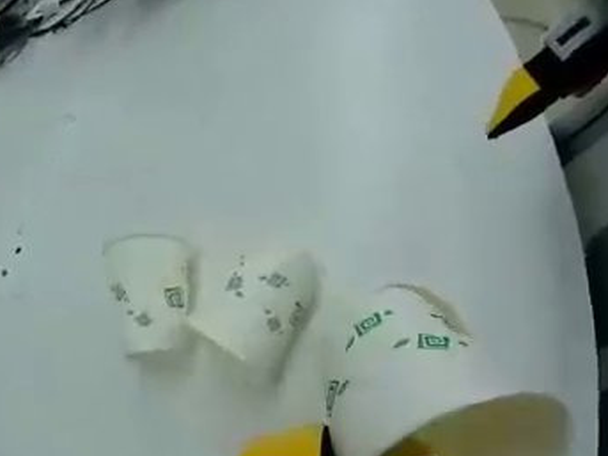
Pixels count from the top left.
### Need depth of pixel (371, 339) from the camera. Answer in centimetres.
11.0 cm

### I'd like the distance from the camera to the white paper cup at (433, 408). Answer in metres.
0.069 m

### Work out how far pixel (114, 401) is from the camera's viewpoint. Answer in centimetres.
26.3 cm

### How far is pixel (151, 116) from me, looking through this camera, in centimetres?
40.7 cm

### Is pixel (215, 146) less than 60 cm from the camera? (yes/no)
yes

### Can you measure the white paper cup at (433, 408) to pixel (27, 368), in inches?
15.3 in

